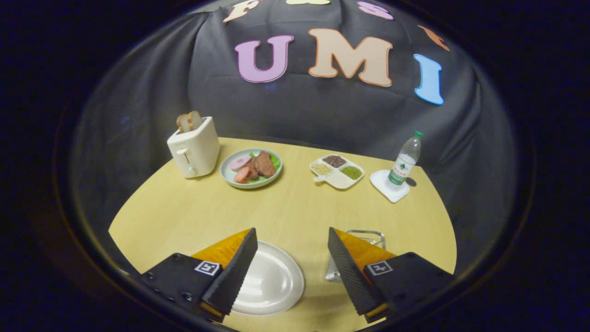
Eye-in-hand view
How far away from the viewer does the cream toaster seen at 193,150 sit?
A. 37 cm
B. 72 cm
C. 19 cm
A
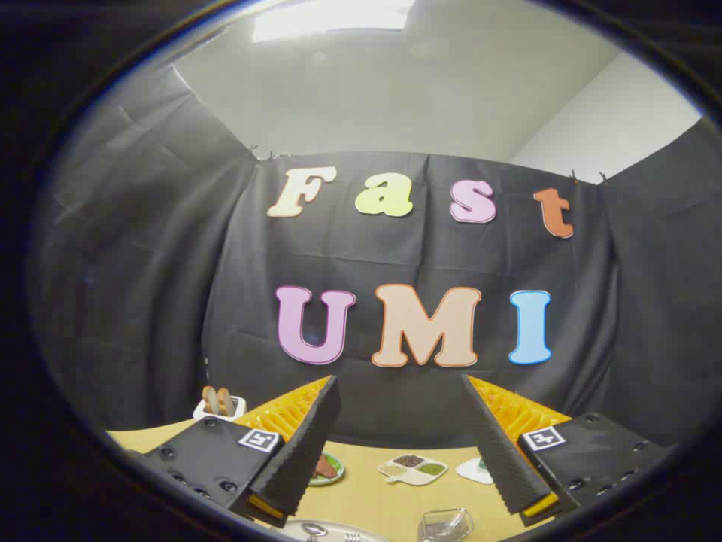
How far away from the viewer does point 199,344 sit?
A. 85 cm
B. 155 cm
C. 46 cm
A
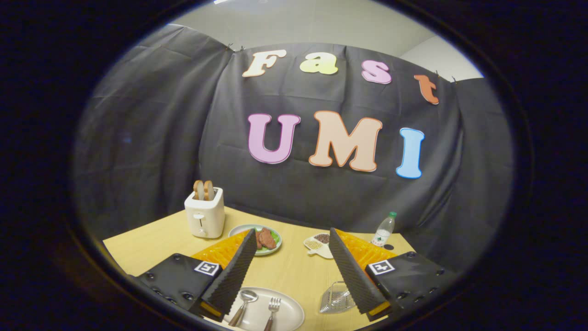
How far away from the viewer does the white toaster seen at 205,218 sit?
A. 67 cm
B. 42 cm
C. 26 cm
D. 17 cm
B
